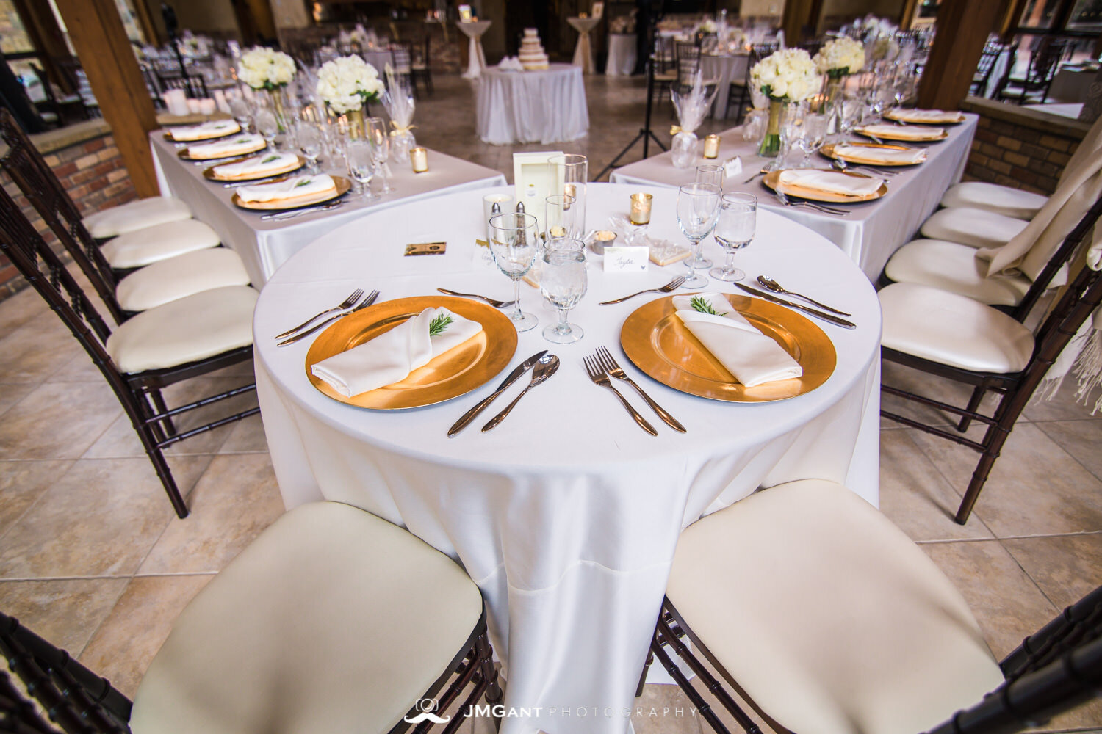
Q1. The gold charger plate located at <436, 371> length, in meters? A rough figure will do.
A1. 0.32 m

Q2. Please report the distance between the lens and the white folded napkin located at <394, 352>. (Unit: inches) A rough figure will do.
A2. 38 in

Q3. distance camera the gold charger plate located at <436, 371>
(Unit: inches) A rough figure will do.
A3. 38 in

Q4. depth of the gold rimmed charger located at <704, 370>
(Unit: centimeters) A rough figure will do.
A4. 95 cm

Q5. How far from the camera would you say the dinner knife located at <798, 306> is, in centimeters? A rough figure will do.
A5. 111 cm

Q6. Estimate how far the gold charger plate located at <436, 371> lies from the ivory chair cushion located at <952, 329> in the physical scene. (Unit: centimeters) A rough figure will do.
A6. 126 cm

